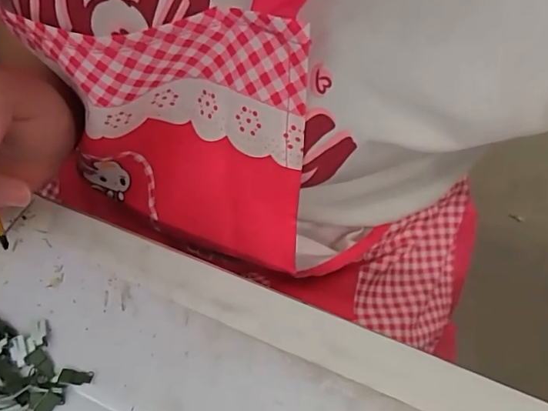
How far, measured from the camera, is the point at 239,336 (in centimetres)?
21.2

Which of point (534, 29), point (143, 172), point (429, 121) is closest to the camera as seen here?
point (534, 29)

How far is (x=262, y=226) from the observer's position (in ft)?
0.838

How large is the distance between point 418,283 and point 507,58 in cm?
23.9

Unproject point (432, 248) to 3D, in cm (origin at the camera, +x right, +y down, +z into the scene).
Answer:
(13.0, 3.7, 39.4)

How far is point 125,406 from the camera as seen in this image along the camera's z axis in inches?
7.65

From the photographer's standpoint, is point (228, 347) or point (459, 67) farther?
point (228, 347)

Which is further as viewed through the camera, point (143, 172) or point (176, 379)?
point (143, 172)

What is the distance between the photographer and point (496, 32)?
0.170 m

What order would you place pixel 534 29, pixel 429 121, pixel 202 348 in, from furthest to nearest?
pixel 202 348 > pixel 429 121 > pixel 534 29

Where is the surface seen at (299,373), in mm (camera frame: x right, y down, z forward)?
(11, 75, 203)

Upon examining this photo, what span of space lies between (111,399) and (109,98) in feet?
0.441

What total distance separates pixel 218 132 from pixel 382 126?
7.9cm

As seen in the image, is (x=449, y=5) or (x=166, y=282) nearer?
(x=449, y=5)

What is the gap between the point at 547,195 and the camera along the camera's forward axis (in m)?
1.209

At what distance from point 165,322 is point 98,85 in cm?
11.2

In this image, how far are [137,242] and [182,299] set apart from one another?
4.0 cm

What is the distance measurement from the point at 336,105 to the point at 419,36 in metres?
0.038

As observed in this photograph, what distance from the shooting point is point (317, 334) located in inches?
8.43

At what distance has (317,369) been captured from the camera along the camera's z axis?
0.204 metres

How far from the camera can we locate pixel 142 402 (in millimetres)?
196

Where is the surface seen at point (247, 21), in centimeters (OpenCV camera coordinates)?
(-1.1, -7.2, 18.9)

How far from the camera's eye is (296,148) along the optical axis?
8.37 inches
